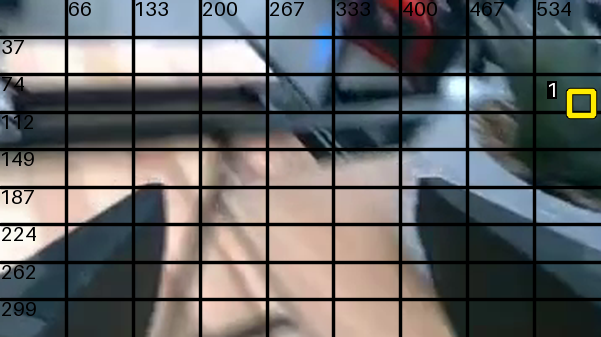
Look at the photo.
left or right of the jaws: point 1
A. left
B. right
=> B. right
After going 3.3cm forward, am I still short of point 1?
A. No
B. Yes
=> B. Yes
